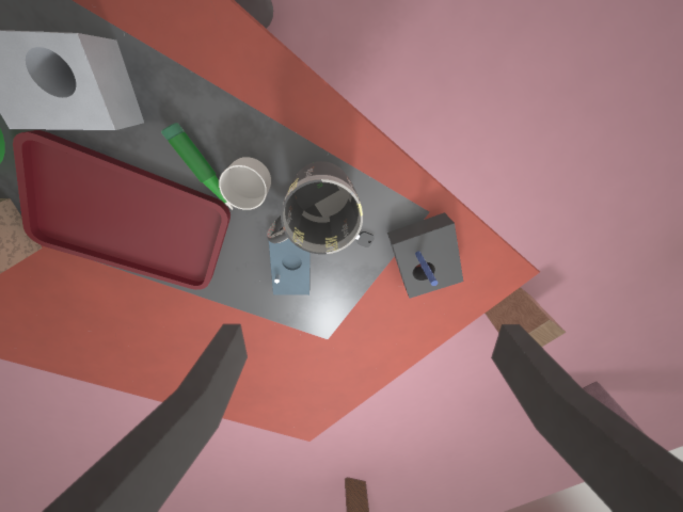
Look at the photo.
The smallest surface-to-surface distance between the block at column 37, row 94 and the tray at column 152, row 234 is 1.3 centimetres.
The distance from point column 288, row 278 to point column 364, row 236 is 11.0 centimetres.
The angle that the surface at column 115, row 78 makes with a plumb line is 0°.
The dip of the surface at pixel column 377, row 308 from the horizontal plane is 0°.
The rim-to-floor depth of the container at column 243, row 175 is 2.7 centimetres.
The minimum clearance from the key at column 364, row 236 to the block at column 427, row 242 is 1.7 centimetres.
